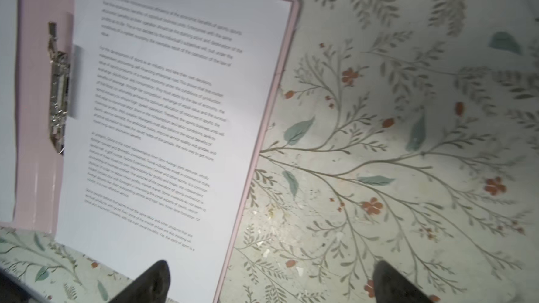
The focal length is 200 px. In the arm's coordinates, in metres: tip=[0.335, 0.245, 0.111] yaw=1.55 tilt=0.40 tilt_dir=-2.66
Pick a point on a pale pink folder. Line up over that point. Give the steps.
Pale pink folder: pixel (38, 183)
Going straight down, the gripper lands at: (292, 199)
Error right in the image ~ -0.315 m
Error up in the image ~ -0.001 m
Image right, in the arm's axes = (cos(yaw), sin(yaw)) = (cos(1.55), sin(1.55)) = (0.021, 1.000)
Image up, in the arm's axes = (-sin(yaw), cos(yaw)) = (-1.000, 0.021)
Move = error right * image right + error up * image up = -0.315 * (0.021, 1.000) + (-0.001) * (-1.000, 0.021) = (-0.006, -0.315) m
Goal = tip + move = (0.335, 0.245) + (-0.006, -0.315) = (0.329, -0.070) m
Distance to move = sqrt((-0.006)**2 + (-0.315)**2) = 0.315 m
Lined up before moving (within 0.02 m)? 0.315 >= 0.02, so no
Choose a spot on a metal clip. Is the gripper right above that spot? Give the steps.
Metal clip: pixel (58, 88)
Going straight down, the gripper lands at: (292, 199)
Error right in the image ~ -0.257 m
Error up in the image ~ 0.104 m
Image right, in the arm's axes = (cos(yaw), sin(yaw)) = (cos(1.55), sin(1.55)) = (0.021, 1.000)
Image up, in the arm's axes = (-sin(yaw), cos(yaw)) = (-1.000, 0.021)
Move = error right * image right + error up * image up = -0.257 * (0.021, 1.000) + 0.104 * (-1.000, 0.021) = (-0.109, -0.255) m
Goal = tip + move = (0.335, 0.245) + (-0.109, -0.255) = (0.226, -0.010) m
Distance to move = sqrt((-0.109)**2 + (-0.255)**2) = 0.277 m
Lined up (within 0.02 m)? 0.277 >= 0.02, so no
